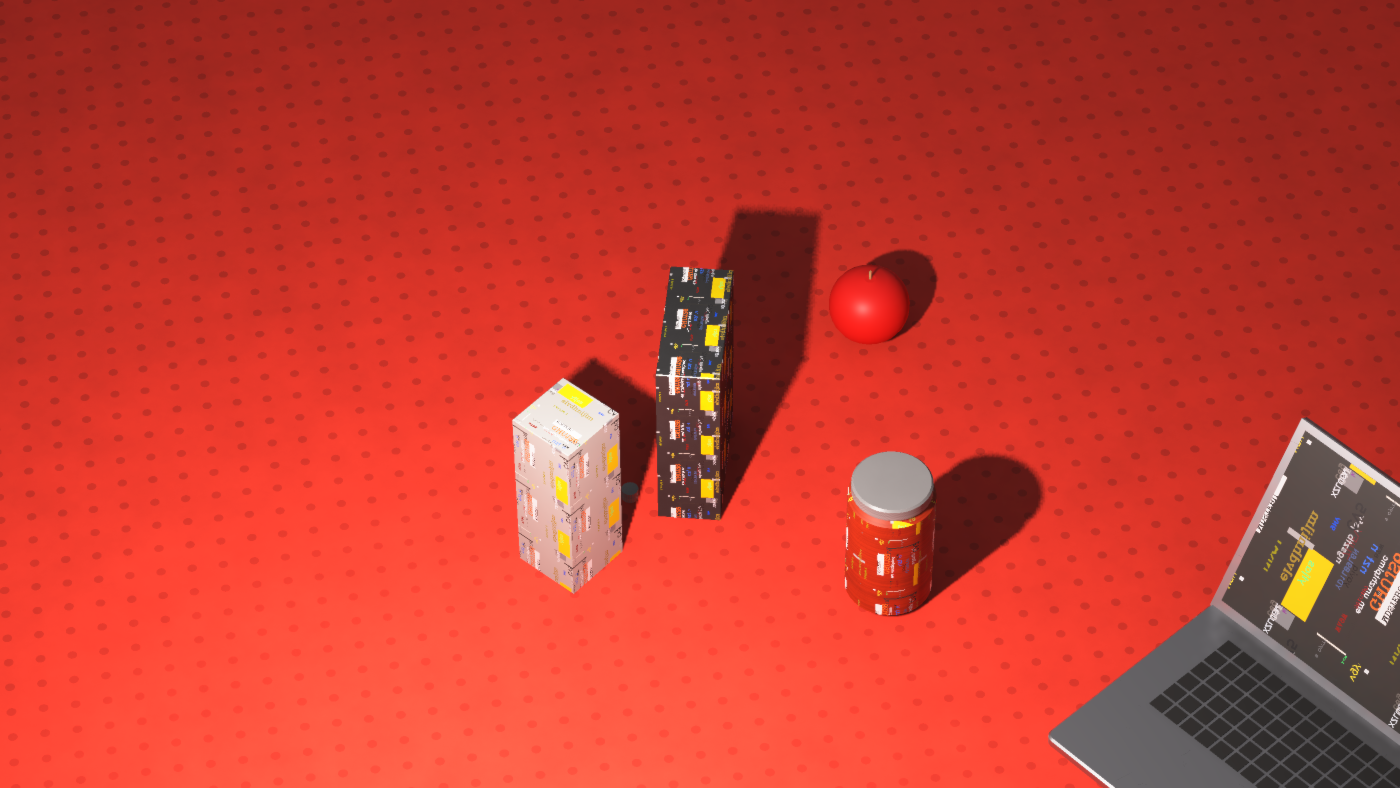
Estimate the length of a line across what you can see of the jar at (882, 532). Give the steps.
Physical size: about 8.2 cm
Opposite edges: (846, 531), (933, 534)
Apparent size = sqrt((933 - 846)^2 + (534 - 531)^2) = 87 px
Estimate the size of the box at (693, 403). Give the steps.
Physical size: about 24.9 cm
Opposite edges: (693, 518), (695, 268)
Apparent size = sqrt((695 - 693)^2 + (518 - 268)^2) = 250 px
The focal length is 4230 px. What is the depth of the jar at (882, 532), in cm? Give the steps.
Depth = focal length * physical size / apparent size = 4230 * 8.2 / 87 = 398.7 cm
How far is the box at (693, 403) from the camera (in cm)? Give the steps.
Depth = focal length * physical size / apparent size = 4230 * 24.9 / 250 = 421.3 cm
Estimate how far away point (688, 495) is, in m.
4.128
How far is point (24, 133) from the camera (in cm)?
452.6
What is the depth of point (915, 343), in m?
4.312
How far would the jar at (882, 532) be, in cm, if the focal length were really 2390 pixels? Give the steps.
Depth = focal length * physical size / apparent size = 2390 * 8.2 / 87 = 225.3 cm
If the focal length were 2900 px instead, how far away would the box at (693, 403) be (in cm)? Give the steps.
Depth = focal length * physical size / apparent size = 2900 * 24.9 / 250 = 288.8 cm
